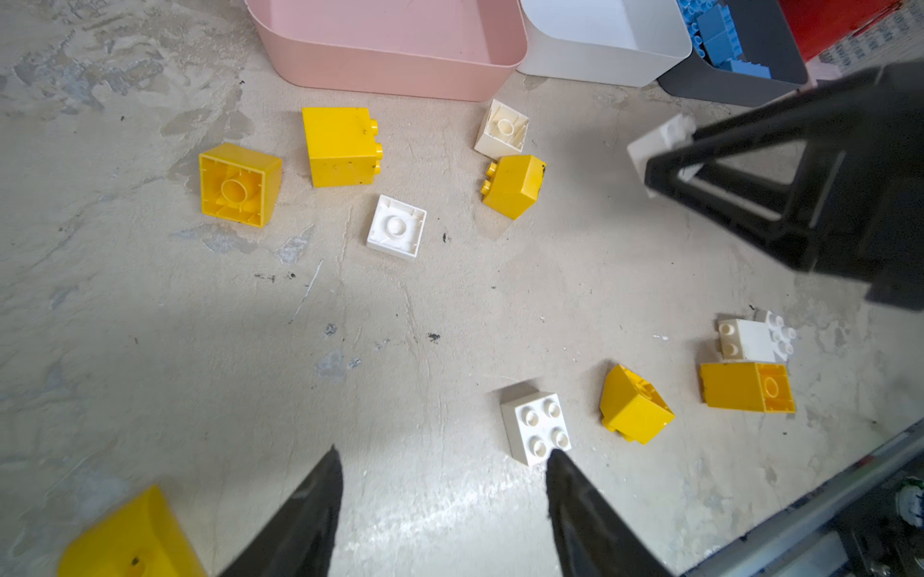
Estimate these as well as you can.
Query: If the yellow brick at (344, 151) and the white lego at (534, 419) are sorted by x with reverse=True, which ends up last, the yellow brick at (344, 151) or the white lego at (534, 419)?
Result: the yellow brick
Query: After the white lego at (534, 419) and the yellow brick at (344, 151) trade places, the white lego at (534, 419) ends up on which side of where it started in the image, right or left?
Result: left
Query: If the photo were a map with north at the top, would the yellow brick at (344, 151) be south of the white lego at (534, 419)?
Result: no
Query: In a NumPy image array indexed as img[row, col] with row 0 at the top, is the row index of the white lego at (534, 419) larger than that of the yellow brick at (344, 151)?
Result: yes
